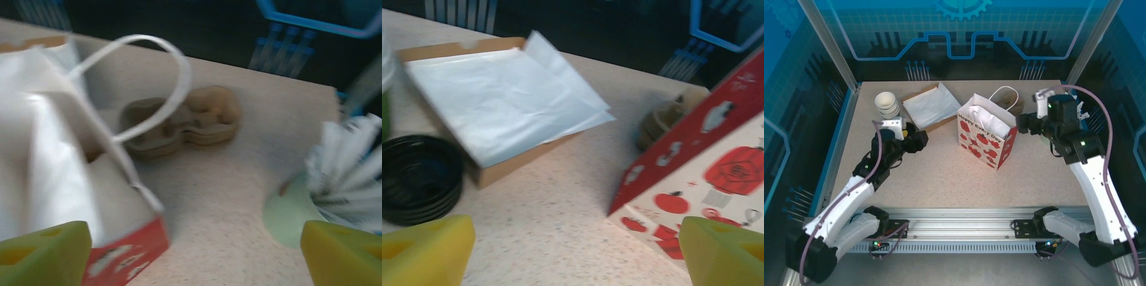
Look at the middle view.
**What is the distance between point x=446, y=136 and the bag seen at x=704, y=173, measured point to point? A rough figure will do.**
Best guess: 30 cm.

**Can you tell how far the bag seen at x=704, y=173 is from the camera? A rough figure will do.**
The bag seen at x=704, y=173 sits about 22 cm away.

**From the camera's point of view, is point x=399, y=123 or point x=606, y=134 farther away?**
Point x=606, y=134 is deeper.

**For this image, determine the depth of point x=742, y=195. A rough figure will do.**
22 cm.

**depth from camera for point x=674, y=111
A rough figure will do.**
That's 46 cm.

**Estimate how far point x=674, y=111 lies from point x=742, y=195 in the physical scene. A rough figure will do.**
roughly 26 cm

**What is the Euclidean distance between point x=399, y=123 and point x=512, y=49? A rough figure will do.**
Around 23 cm.

